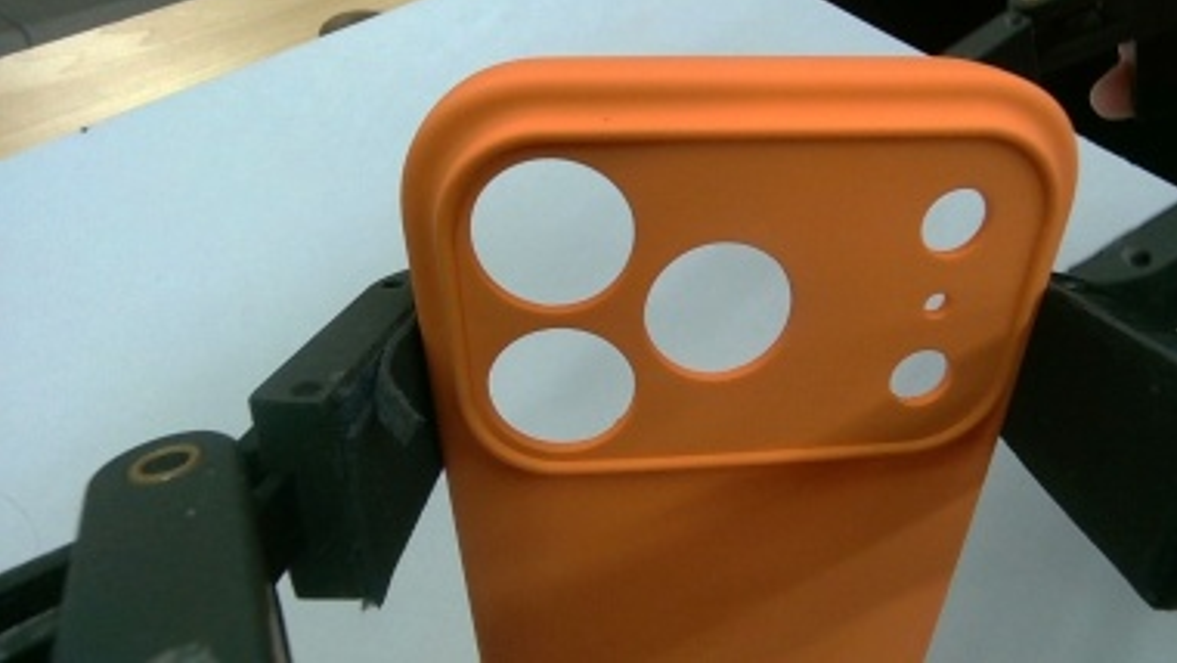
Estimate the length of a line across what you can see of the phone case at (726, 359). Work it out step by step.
Physical size ≈ 6.6 cm
Edges: (432, 359), (1017, 359)
Apparent size = 1017 − 432 = 585 px
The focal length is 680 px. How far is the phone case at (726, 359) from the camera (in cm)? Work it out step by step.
Depth = focal length × physical size / apparent size = 680 × 6.6 / 585 = 7.7 cm
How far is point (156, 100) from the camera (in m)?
0.310
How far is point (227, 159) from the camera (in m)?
0.296
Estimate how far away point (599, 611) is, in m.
0.085
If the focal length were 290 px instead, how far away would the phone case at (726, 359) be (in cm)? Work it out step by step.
Depth = focal length × physical size / apparent size = 290 × 6.6 / 585 = 3.3 cm
